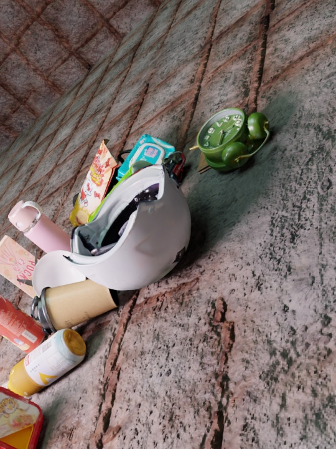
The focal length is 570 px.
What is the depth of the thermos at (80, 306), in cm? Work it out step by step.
Edge pixels: (31, 314), (116, 293)
Real span parallel to the image plane ≈ 16.1 cm
Span in pixels = sqrt((116 - 31)^2 + (314 - 293)^2) = 88 px
Distance from the camera = focal length * real span / span in pixels = 570 * 16.1 / 88 = 104.3 cm
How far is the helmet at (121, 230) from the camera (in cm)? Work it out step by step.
Edge pixels: (85, 276), (178, 184)
Real span parallel to the image plane ≈ 22.8 cm
Span in pixels = sqrt((178 - 85)^2 + (276 - 184)^2) = 131 px
Distance from the camera = focal length * real span / span in pixels = 570 * 22.8 / 131 = 99.2 cm
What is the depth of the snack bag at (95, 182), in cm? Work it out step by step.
Edge pixels: (110, 152), (75, 226)
Real span parallel to the image plane ≈ 19.4 cm
Span in pixels = sqrt((110 - 75)^2 + (226 - 152)^2) = 82 px
Distance from the camera = focal length * real span / span in pixels = 570 * 19.4 / 82 = 134.9 cm
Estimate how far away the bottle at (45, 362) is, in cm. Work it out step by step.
Edge pixels: (11, 390), (81, 336)
Real span parallel to the image plane ≈ 16.2 cm
Span in pixels = sqrt((81 - 11)^2 + (390 - 336)^2) = 88 px
Distance from the camera = focal length * real span / span in pixels = 570 * 16.2 / 88 = 104.9 cm
